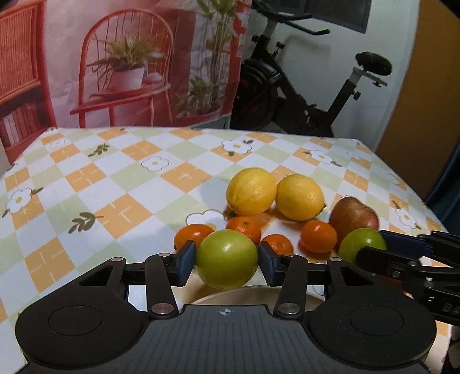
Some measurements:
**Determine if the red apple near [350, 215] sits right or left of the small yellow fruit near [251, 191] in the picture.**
right

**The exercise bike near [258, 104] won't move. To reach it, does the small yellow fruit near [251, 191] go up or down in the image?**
up

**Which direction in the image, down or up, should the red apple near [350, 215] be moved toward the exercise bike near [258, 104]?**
up

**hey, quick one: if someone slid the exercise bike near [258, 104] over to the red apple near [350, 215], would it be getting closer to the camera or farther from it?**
closer

